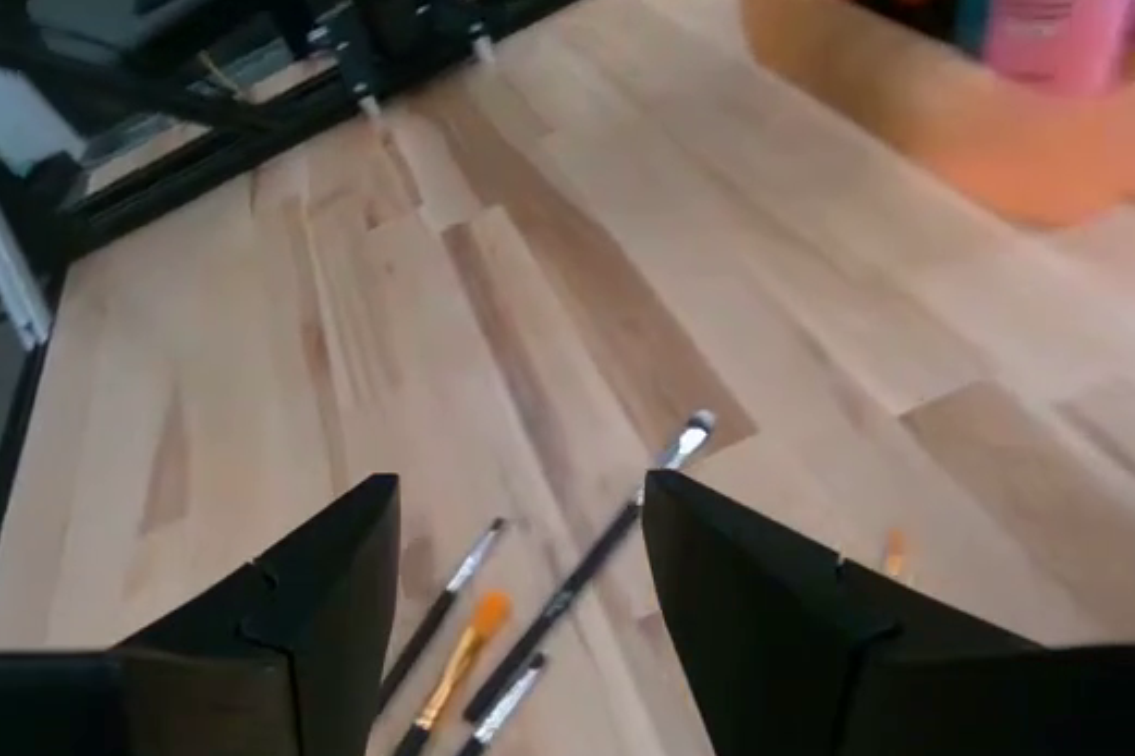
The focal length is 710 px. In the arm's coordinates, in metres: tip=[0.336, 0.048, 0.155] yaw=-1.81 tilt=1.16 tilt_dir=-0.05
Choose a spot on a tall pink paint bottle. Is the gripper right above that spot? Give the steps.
Tall pink paint bottle: at (1059, 22)
Spot straight below the gripper: below the picture
Offset right in the picture ~ 0.212 m
Offset up in the picture ~ 0.253 m
Picture right, in the arm's axes = (cos(yaw), sin(yaw)) = (cos(-1.81), sin(-1.81)) = (-0.237, -0.972)
Picture up, in the arm's axes = (-sin(yaw), cos(yaw)) = (0.972, -0.237)
Move = offset right * picture right + offset up * picture up = 0.212 * (-0.237, -0.972) + 0.253 * (0.972, -0.237) = (0.196, -0.266) m
Goal = tip + move = (0.336, 0.048) + (0.196, -0.266) = (0.532, -0.218) m
Length of the move = sqrt(0.196**2 + (-0.266)**2) = 0.330 m
Lined up (within 0.02 m)? 0.330 >= 0.02, so no
